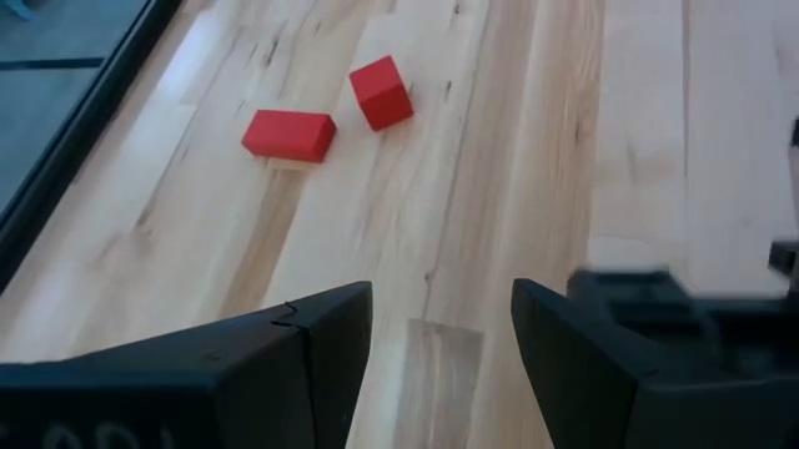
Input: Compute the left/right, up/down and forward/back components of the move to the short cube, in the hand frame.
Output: Left 0.025 m, then up 0.050 m, then forward 0.168 m.
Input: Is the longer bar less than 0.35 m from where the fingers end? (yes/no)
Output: Yes.
